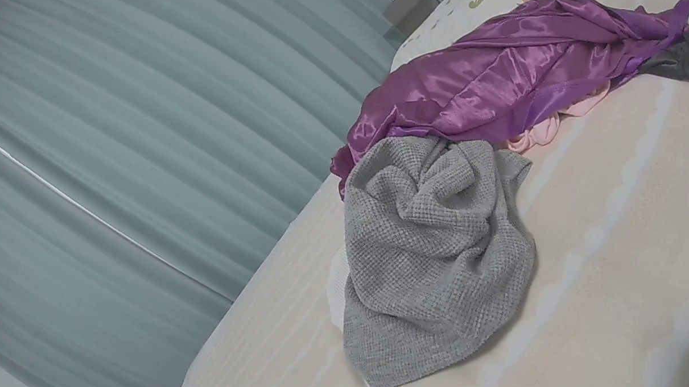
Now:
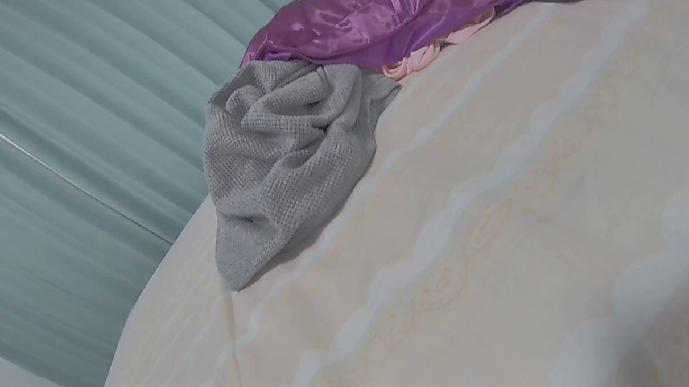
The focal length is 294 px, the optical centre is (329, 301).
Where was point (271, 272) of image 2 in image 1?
[436, 378]
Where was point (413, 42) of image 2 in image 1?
[535, 115]
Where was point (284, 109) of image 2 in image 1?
[448, 199]
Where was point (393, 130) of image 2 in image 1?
[552, 221]
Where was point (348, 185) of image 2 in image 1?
[526, 288]
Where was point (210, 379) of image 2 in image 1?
out of view
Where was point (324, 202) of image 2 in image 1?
[511, 310]
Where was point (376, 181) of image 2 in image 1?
[559, 286]
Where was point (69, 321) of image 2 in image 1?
[124, 373]
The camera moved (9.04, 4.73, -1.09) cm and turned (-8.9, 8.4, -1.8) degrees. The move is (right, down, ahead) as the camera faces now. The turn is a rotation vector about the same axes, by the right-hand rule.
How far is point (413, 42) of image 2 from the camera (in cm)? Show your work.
Same point in image 1: (535, 115)
Lens distortion: too large to triangulate
Depth by eye ≈ 22.6 cm
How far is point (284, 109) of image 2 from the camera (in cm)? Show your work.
Same point in image 1: (448, 199)
Lens distortion: too large to triangulate
Depth by eye ≈ 19.9 cm
